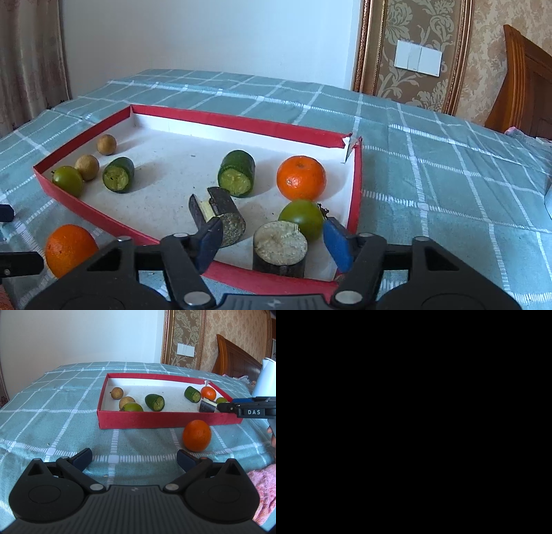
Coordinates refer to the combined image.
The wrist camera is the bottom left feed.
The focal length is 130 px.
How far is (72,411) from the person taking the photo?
22.7 centimetres

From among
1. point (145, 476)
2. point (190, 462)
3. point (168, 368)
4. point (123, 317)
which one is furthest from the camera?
point (123, 317)

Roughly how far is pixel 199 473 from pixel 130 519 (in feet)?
0.177

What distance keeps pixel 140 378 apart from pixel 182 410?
0.487 ft

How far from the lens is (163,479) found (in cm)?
12.9

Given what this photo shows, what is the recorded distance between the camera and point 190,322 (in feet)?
2.258

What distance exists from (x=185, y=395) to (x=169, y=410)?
0.084 metres

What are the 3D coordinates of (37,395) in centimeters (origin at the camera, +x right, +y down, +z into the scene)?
(-26.8, -6.5, 27.9)

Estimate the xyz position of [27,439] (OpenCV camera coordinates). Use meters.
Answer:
(-0.176, 0.034, 0.153)

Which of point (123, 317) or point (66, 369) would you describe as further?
point (123, 317)

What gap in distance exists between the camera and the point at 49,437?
16.5cm

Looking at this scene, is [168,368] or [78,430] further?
[168,368]

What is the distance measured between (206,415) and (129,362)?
20.59 inches

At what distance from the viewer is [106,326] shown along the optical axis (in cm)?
65.4

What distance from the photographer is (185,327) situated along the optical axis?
2.327 feet

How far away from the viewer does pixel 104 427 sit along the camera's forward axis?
0.618 ft

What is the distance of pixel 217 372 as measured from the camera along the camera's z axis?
975 mm

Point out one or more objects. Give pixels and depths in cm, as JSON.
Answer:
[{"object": "bed", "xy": [52, 413], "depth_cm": 21.8}]
